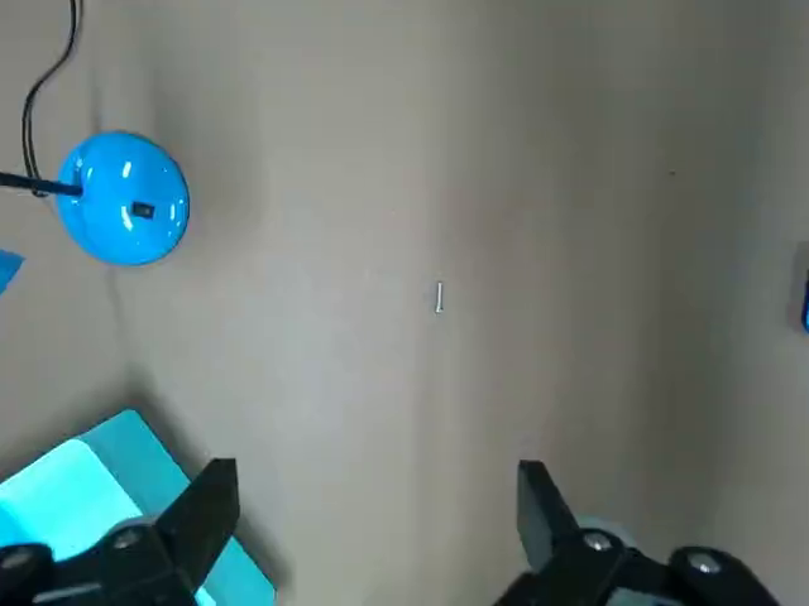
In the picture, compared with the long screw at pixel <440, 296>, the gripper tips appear lower.
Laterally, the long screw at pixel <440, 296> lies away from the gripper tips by 39 mm to the right.
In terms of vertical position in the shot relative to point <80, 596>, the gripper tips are further up.
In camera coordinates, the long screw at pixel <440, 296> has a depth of 554 mm.
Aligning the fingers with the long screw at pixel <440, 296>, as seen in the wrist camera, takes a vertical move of 16 mm up.
